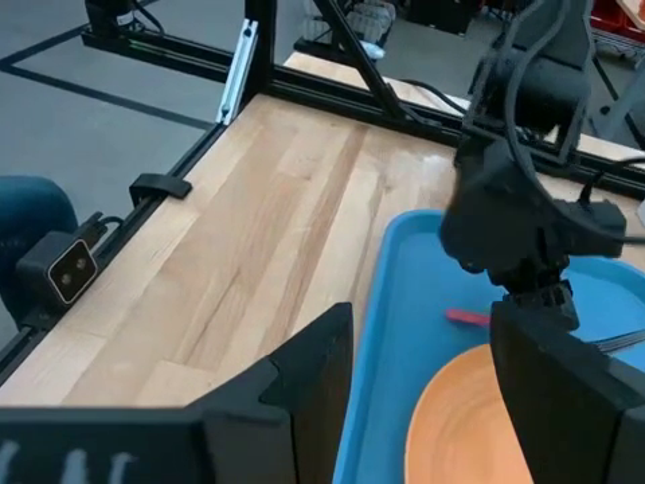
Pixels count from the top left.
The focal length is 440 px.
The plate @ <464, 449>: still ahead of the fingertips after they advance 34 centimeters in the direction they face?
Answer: no
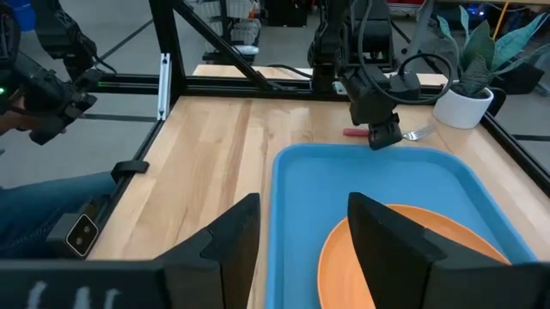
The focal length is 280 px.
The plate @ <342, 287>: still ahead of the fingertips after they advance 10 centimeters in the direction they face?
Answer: yes
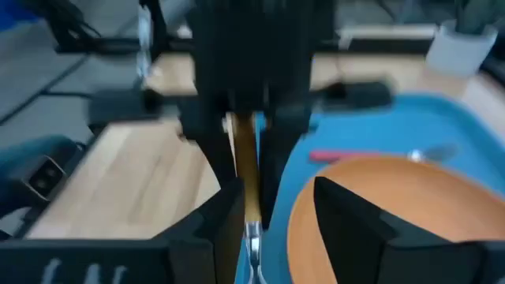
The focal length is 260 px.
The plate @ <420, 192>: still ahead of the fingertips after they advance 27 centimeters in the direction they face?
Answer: no
